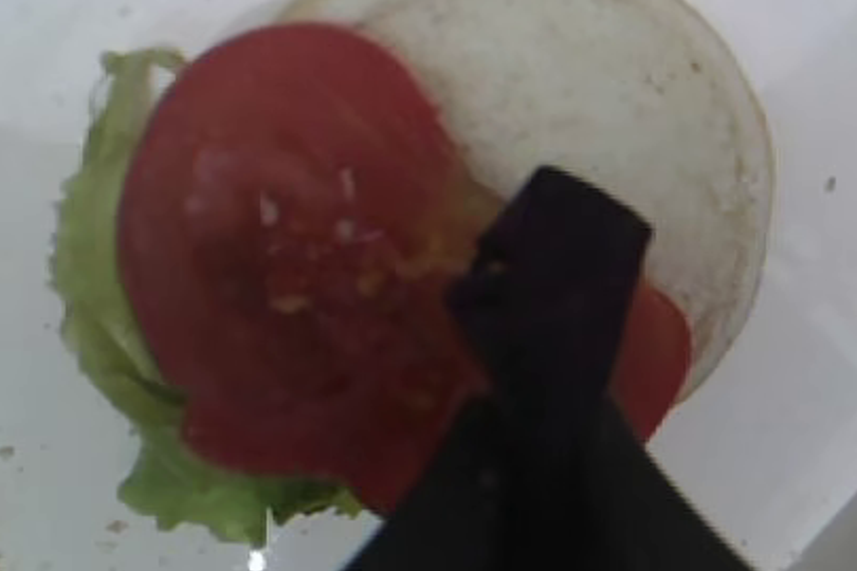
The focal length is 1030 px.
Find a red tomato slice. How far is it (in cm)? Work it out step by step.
Pixel: (303, 214)
Opposite edges: (281, 475), (327, 27)
Span in the image = √((327 − 281)² + (475 − 27)²) = 450 px
Physical span ≈ 6.2 cm
Distance = focal length × physical span ÷ span in the image = 1030 × 6.2 ÷ 450 = 14.2 cm
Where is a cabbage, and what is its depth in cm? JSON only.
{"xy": [172, 485], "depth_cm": 16.7}
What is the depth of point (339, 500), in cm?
16.7
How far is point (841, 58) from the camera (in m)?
0.177
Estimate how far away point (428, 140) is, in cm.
14.9
